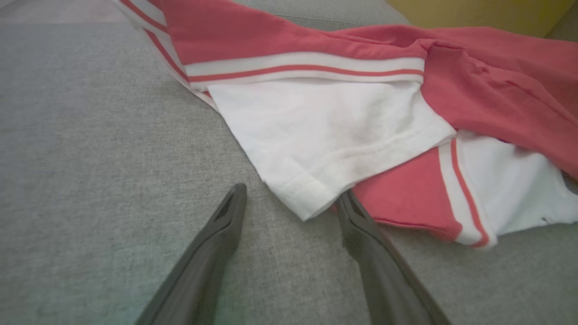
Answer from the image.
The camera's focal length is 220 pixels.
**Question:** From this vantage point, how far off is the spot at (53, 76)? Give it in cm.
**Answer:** approximately 13.3 centimeters

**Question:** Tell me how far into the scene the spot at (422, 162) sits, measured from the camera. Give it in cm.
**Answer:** approximately 12.6 centimeters

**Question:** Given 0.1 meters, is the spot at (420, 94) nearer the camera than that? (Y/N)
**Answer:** N

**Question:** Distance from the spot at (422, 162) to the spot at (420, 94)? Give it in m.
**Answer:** approximately 0.057 meters

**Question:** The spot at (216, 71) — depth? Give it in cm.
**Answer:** approximately 13.4 centimeters

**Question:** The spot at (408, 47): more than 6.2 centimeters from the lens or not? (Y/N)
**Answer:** Y

